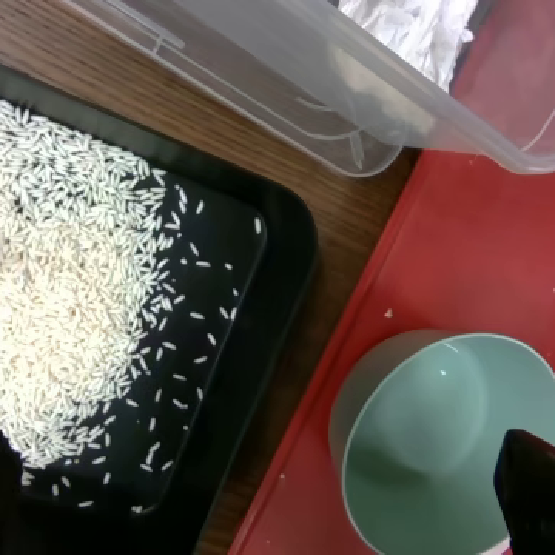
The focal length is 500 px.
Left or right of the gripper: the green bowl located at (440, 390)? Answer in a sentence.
Aligning the TCP with the green bowl located at (440, 390) requires a shift to the right.
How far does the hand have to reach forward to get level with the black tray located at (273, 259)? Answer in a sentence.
The along-axis distance from the fingertips to the black tray located at (273, 259) works out to 14.4cm.
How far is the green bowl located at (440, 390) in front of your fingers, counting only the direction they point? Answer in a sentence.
Along the tool axis, the green bowl located at (440, 390) sits beyond the tool tip by 15.0cm.
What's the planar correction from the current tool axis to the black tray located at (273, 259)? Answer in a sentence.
The alignment correction needed for the black tray located at (273, 259) in the tool frame is 0.8cm right and 2.3cm down.
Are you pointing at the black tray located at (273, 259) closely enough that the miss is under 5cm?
Yes
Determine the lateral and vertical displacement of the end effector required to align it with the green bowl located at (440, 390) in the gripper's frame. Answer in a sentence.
To center the green bowl located at (440, 390) on the tool axis, the gripper moves 10.1cm right and 10.5cm down.
